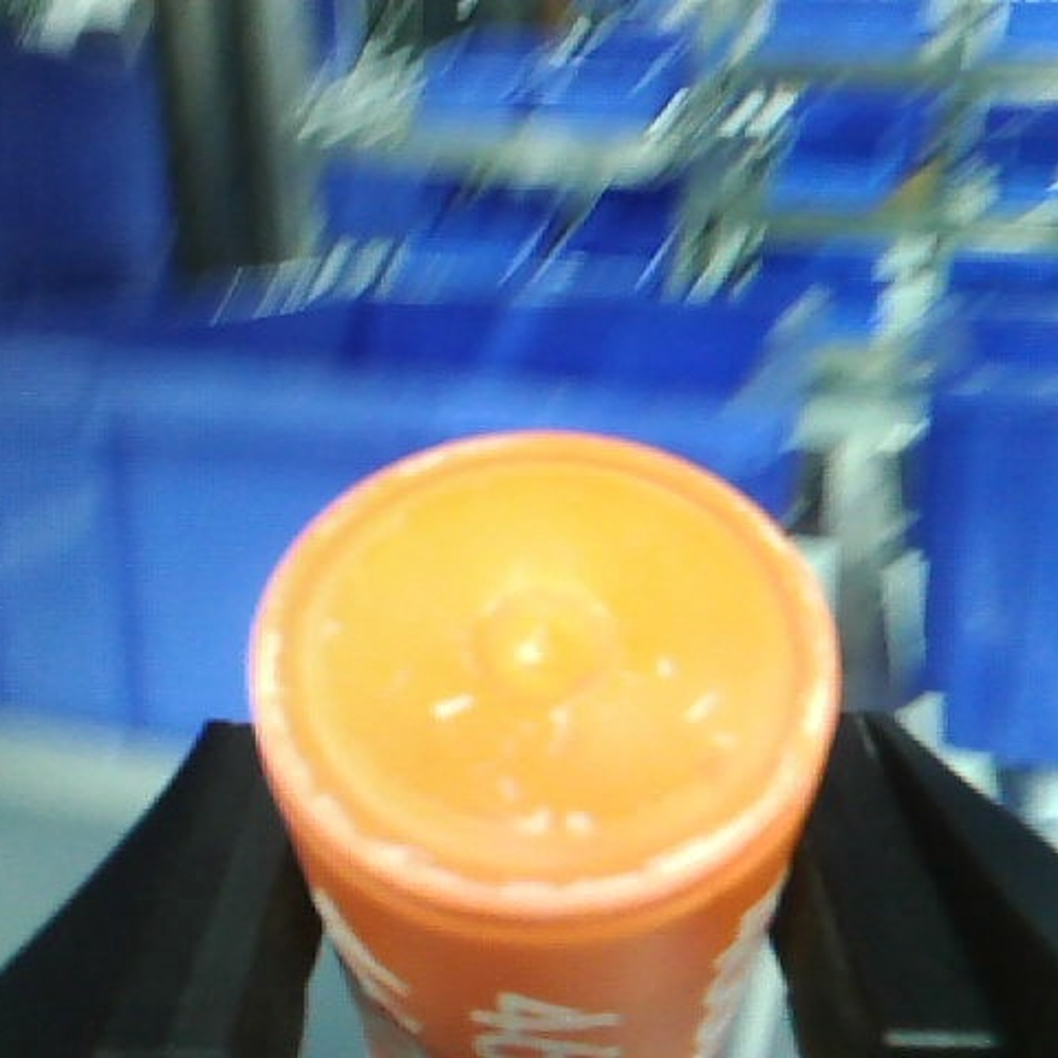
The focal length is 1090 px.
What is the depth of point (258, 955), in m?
0.081
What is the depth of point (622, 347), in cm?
81.0
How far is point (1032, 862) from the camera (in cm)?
8.2
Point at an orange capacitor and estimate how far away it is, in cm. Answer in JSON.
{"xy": [547, 684], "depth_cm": 8.3}
